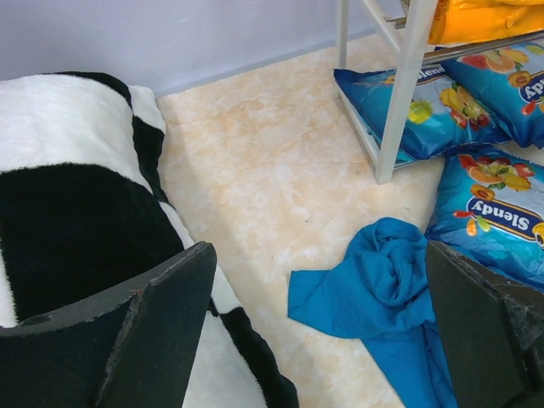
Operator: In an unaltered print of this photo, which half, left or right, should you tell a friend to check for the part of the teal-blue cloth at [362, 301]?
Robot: Right.
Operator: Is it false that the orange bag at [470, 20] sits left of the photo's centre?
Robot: Yes.
